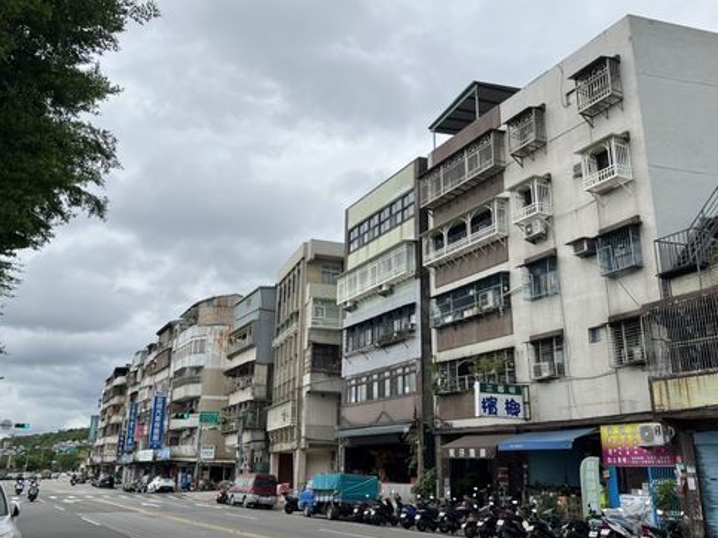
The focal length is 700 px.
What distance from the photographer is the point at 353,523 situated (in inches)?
1073

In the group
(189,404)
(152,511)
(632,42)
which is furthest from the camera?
(189,404)

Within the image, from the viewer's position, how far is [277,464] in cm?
5546

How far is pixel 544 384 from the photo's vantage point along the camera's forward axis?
2672 cm

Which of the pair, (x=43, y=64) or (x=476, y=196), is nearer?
(x=43, y=64)

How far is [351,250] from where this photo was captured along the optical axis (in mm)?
44581

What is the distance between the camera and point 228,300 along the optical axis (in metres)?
77.2

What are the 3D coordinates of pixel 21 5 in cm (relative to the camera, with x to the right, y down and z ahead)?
(-387, -303, 790)

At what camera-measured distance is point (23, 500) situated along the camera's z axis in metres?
43.5

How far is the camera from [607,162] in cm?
2557

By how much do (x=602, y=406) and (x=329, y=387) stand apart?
26.3 meters

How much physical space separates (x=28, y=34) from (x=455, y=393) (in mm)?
25025

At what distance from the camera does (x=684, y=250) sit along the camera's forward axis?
22048 mm

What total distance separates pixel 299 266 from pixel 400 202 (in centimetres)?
1623

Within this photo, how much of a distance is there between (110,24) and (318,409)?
39.2m

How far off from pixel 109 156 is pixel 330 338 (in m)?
36.5

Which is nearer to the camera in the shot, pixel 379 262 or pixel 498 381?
pixel 498 381

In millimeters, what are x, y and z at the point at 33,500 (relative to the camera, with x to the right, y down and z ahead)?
(-19818, 14071, 42383)

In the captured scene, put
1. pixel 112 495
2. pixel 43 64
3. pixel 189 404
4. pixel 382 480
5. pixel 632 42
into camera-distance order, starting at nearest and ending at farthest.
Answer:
pixel 43 64 < pixel 632 42 < pixel 382 480 < pixel 112 495 < pixel 189 404

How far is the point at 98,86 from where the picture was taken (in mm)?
11156

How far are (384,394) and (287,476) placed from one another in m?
21.0

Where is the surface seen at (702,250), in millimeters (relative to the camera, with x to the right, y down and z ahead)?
(10093, -548, 20766)
